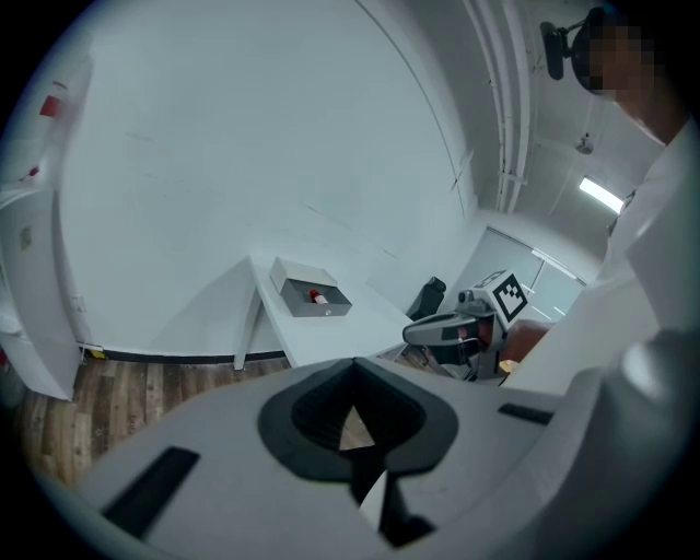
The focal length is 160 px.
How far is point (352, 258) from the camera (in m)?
1.045
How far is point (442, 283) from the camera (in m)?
2.293
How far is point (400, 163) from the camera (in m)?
0.882
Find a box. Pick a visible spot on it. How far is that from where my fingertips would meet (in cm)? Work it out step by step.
Where the fingertips would meet: pixel (362, 355), depth ≈ 11.0 cm
Box: pixel (292, 279), depth ≈ 51.9 cm
Forward = object depth - fingertip depth = 51.9 - 11.0 = 40.9 cm
Right of the fingertips ≈ -19.9 cm
Down from the fingertips ≈ -5.3 cm
Distance = √(forward² + right² + down²) = √(40.9² + (-19.9)² + (-5.3)²) = 45.8 cm
